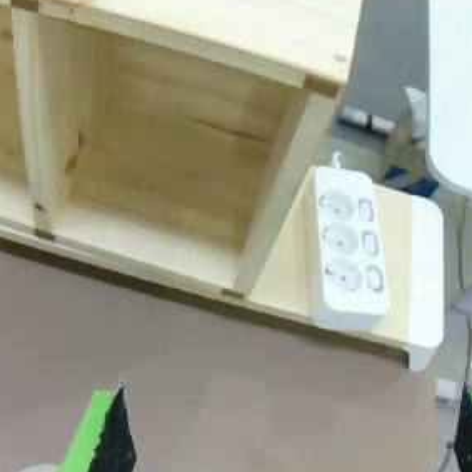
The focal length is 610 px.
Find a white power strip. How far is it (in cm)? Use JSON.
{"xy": [347, 262], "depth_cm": 58.4}
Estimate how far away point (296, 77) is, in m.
0.348
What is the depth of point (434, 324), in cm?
61.5
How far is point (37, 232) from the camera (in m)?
0.547
